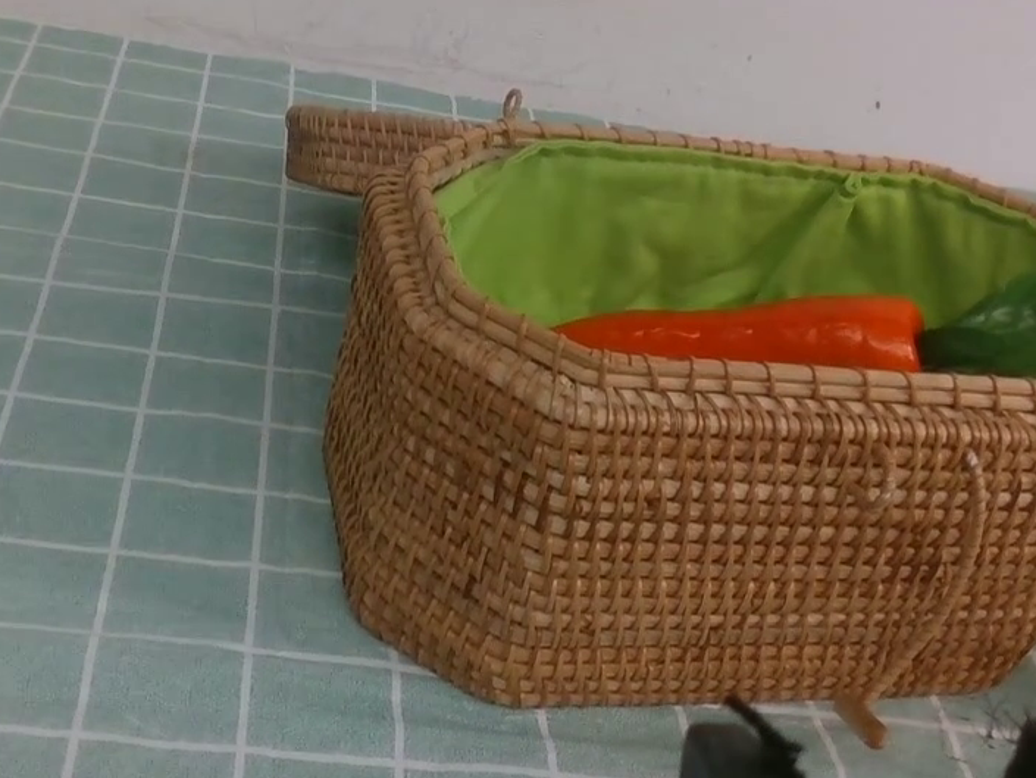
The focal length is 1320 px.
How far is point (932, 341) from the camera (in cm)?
47.3
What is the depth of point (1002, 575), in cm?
42.2
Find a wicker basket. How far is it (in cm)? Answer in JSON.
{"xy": [650, 530], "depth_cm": 38.1}
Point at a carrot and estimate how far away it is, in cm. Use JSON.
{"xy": [819, 331], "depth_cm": 45.6}
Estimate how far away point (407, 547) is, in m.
0.409
